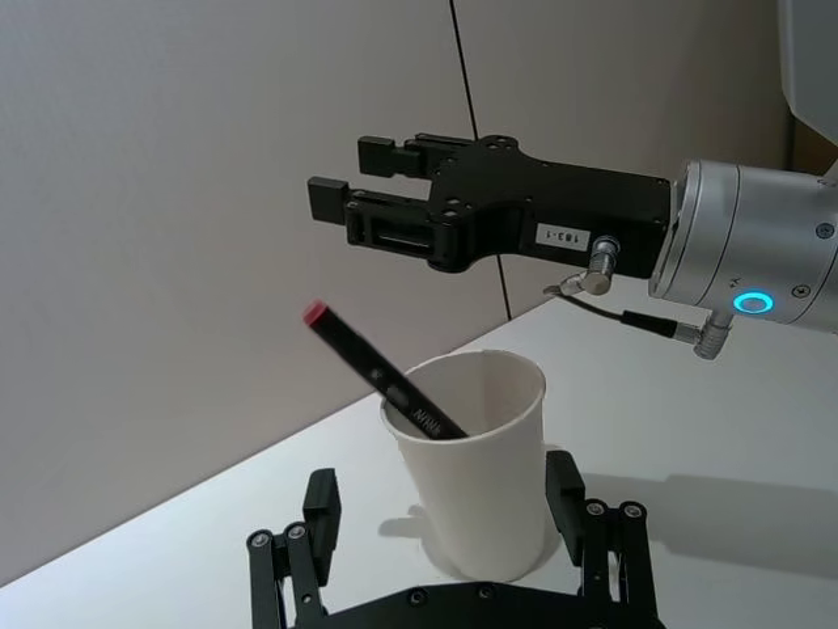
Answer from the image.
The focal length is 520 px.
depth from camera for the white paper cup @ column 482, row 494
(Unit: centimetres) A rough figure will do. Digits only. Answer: 26
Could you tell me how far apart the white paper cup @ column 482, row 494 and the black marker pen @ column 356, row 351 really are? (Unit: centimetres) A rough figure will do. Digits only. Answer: 9
